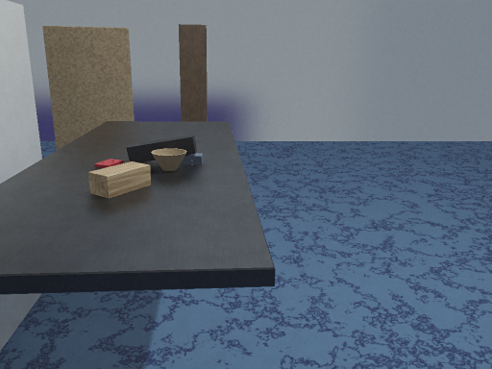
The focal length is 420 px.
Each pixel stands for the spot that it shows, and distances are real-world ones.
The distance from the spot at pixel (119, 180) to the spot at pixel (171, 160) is 7.9in.
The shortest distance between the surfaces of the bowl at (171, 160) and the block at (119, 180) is 3.5in.
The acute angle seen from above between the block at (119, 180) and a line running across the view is 57°.
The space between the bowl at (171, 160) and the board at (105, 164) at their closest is 4.4in.
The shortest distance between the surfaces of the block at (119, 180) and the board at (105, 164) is 5.8in.
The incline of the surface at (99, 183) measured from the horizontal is 90°.
